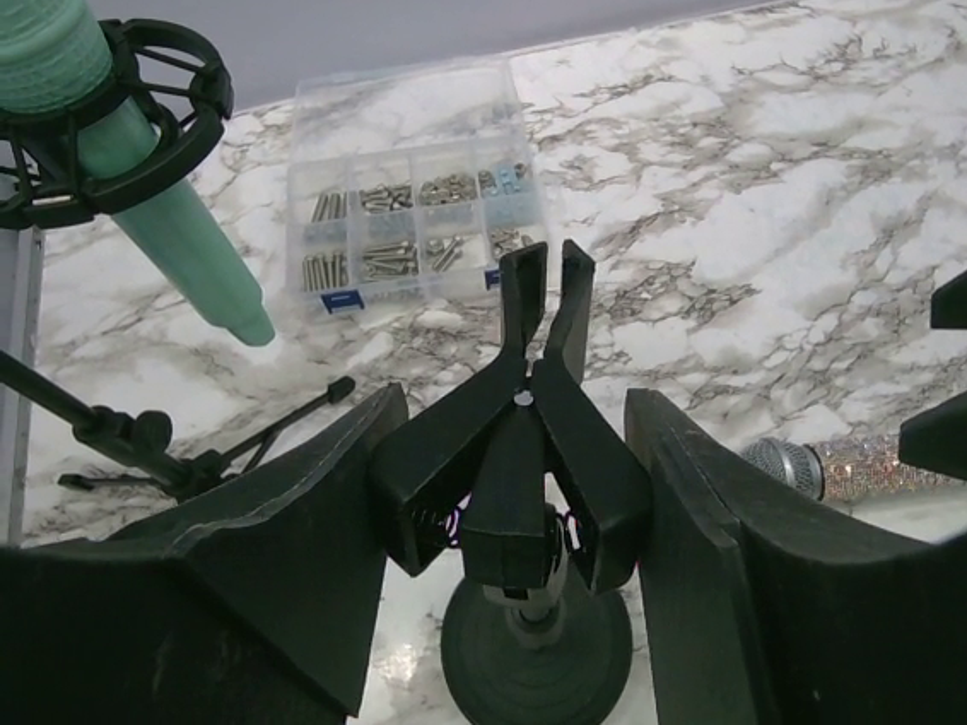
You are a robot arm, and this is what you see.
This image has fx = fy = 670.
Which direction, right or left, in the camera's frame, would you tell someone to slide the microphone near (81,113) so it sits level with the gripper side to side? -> Right
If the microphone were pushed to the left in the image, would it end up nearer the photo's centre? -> No
